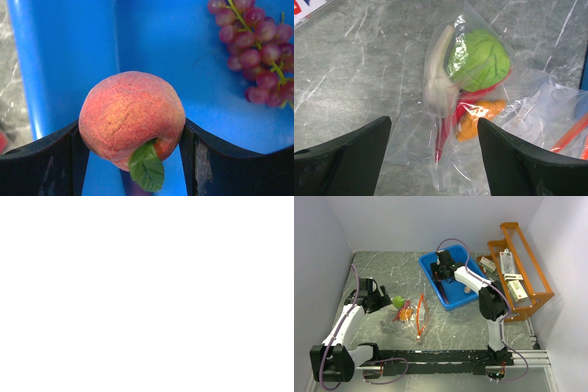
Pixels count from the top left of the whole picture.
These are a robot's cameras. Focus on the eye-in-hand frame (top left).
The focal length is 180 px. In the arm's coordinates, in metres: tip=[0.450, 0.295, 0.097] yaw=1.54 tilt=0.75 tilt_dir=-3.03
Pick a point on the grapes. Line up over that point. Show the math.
Grapes: pixel (260, 45)
Where the gripper would land: (136, 119)
Offset right in the picture ≈ 0.116 m
Offset up in the picture ≈ 0.066 m
Picture right, in the arm's axes = (cos(yaw), sin(yaw)) = (cos(1.54), sin(1.54)) = (0.031, 1.000)
Picture up, in the arm's axes = (-sin(yaw), cos(yaw)) = (-1.000, 0.031)
Move = offset right · picture right + offset up · picture up = 0.116 · (0.031, 1.000) + 0.066 · (-1.000, 0.031) = (-0.062, 0.118) m
Goal = tip + move = (0.450, 0.295) + (-0.062, 0.118) = (0.388, 0.413) m
Length of the move = √((-0.062)² + 0.118²) = 0.133 m
Already lined up (within 0.02 m)? 0.133 ≥ 0.02, so no
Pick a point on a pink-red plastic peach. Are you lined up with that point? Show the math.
Pink-red plastic peach: pixel (130, 104)
Where the gripper would land: (136, 119)
Offset right in the picture ≈ 0.006 m, after correcting for the viewing angle (in raw pixels, the point is left of the landing spot)
Offset up in the picture ≈ 0.022 m
Picture right, in the arm's axes = (cos(yaw), sin(yaw)) = (cos(1.54), sin(1.54)) = (0.031, 1.000)
Picture up, in the arm's axes = (-sin(yaw), cos(yaw)) = (-1.000, 0.031)
Move = offset right · picture right + offset up · picture up = 0.006 · (0.031, 1.000) + 0.022 · (-1.000, 0.031) = (-0.022, 0.007) m
Goal = tip + move = (0.450, 0.295) + (-0.022, 0.007) = (0.428, 0.302) m
Length of the move = √((-0.022)² + 0.007²) = 0.023 m
Lined up (within 0.02 m)? 0.023 ≥ 0.02, so no
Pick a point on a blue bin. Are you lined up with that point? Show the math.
Blue bin: pixel (69, 61)
Where the gripper would land: (136, 119)
Offset right in the picture ≈ -0.047 m
Offset up in the picture ≈ 0.048 m
Picture right, in the arm's axes = (cos(yaw), sin(yaw)) = (cos(1.54), sin(1.54)) = (0.031, 1.000)
Picture up, in the arm's axes = (-sin(yaw), cos(yaw)) = (-1.000, 0.031)
Move = offset right · picture right + offset up · picture up = -0.047 · (0.031, 1.000) + 0.048 · (-1.000, 0.031) = (-0.049, -0.046) m
Goal = tip + move = (0.450, 0.295) + (-0.049, -0.046) = (0.401, 0.249) m
Length of the move = √((-0.049)² + (-0.046)²) = 0.067 m
Lined up (within 0.02 m)? 0.067 ≥ 0.02, so no
